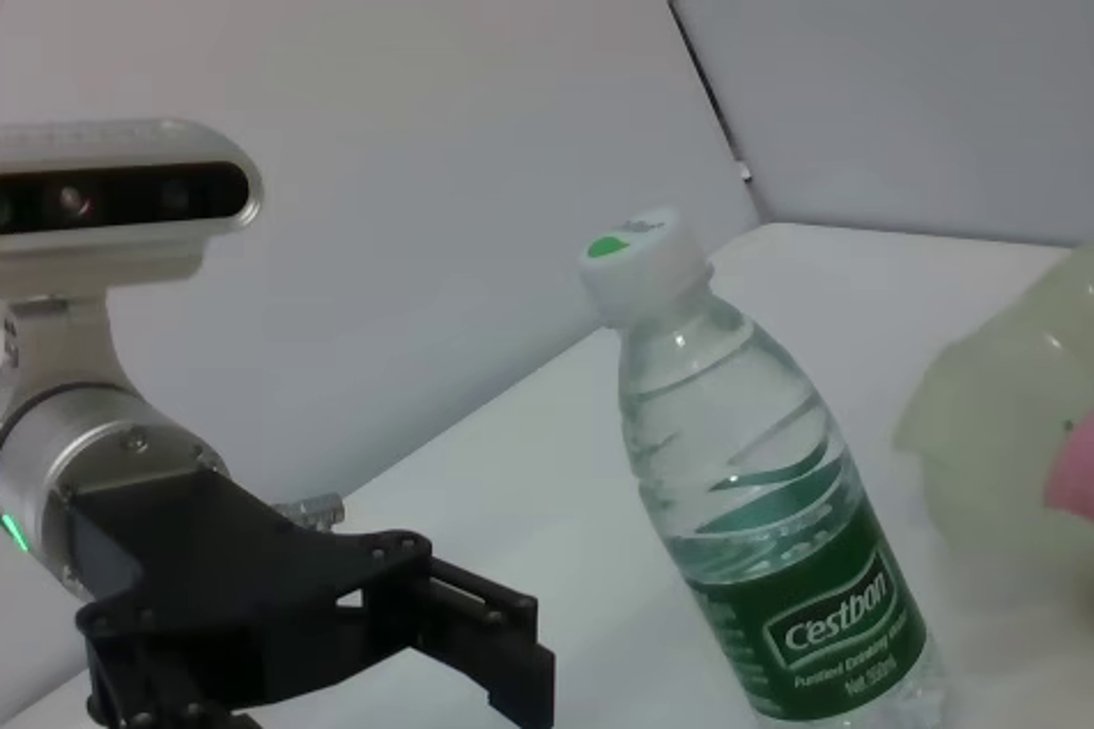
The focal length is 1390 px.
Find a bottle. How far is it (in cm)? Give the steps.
Pixel: (752, 493)
Opposite edges: (664, 539), (849, 456)
Span in the image = sqrt((849 - 664)**2 + (539 - 456)**2) = 203 px
Physical span ~ 5.6 cm
Depth = focal length * physical span / span in the image = 1390 * 5.6 / 203 = 38.3 cm
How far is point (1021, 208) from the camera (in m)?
0.686
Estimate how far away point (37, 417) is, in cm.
37.3
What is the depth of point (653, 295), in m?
0.357
